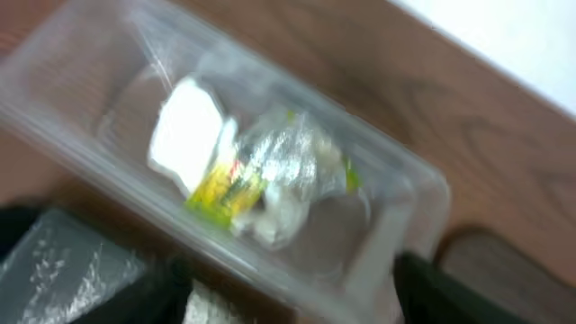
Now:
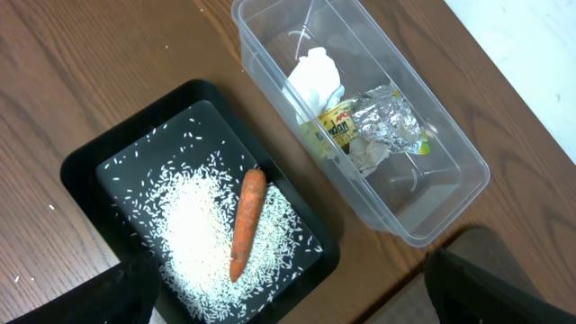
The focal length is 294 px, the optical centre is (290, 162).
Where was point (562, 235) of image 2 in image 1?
[567, 197]
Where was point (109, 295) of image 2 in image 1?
on the gripper
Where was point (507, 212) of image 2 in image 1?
[493, 196]
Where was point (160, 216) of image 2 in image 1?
out of view
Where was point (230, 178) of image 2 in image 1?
hidden
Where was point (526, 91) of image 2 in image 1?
[467, 38]
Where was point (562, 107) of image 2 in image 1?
[515, 45]
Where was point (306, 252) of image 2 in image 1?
out of view
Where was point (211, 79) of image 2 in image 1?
[57, 176]
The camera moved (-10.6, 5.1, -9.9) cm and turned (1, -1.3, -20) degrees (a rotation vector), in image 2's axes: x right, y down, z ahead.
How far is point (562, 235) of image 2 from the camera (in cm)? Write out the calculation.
In image 1: (567, 197)
Lens distortion: small
Without the rotation = (567, 197) rotated by (-1, 1.3, 20) degrees = (551, 299)
Shift in y = 299 - 235 = 64 px
Pixels from centre = 299 - 162 = 137 px
Depth = (focal length · move down - pixels from centre · move ahead) / shift = (294 · 5.1 - 137 · (-9.9)) / 64 = (1499.4 - (-1356.3)) / 64 = 2855.7 / 64 = 44.6 cm
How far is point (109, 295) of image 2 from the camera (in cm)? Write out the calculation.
In image 1: it moves with the camera, so can't triangulate
Depth by eye ≈ 7.5 cm
